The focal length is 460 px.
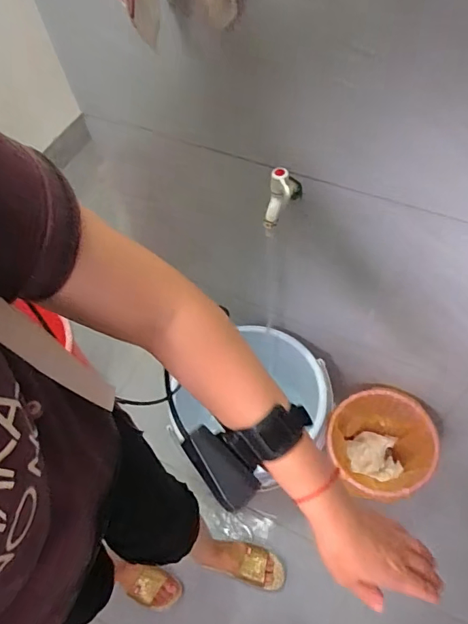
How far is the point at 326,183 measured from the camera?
0.700 meters

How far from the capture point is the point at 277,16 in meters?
0.560

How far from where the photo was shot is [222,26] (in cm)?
57.9

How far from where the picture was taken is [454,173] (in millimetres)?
598

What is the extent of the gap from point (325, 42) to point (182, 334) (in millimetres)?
423

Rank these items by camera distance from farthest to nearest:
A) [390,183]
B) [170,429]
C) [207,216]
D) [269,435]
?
[170,429]
[207,216]
[390,183]
[269,435]

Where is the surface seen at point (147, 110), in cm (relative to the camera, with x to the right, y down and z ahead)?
(-13.4, -31.0, 75.9)

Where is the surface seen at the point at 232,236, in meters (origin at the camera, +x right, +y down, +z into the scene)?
(-0.003, -0.132, 0.853)

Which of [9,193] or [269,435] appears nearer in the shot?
[9,193]

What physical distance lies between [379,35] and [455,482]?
1.037m

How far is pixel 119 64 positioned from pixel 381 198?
43.4 centimetres

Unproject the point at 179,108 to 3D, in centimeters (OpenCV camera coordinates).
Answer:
(-8.2, -30.0, 72.6)

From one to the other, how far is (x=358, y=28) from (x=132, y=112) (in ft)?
1.251

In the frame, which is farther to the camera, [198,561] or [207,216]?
[198,561]

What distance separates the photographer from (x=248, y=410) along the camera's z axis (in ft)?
1.180

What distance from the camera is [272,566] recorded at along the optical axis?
1.049 m

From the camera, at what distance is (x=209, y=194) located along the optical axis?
81.6 centimetres

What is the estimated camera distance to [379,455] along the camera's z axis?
3.581 feet

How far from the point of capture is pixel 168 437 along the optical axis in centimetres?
98.1

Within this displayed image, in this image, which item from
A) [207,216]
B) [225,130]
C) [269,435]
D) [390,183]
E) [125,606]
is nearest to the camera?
[269,435]

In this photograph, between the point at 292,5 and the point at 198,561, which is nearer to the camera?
the point at 292,5

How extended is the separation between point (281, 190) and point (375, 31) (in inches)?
8.50

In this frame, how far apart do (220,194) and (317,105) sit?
0.231 meters
